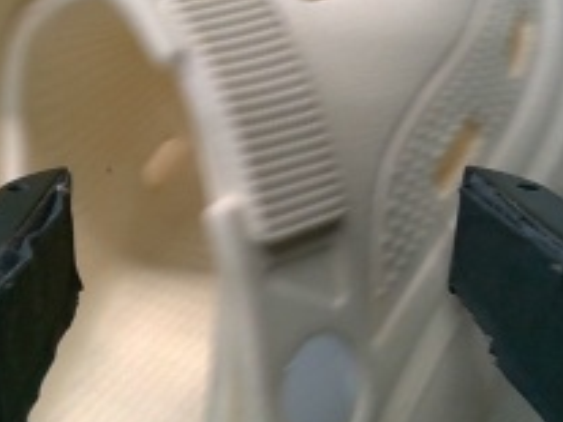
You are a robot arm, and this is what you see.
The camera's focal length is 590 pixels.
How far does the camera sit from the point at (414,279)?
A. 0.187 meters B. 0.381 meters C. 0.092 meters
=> C.
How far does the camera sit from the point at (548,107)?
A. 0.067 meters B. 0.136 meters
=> B.
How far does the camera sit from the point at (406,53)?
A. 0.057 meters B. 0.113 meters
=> B.
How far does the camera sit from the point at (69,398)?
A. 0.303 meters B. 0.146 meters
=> B.
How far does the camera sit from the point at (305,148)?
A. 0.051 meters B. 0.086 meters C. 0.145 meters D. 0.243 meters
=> B.
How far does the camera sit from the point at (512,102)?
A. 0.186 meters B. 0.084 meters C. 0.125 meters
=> C.
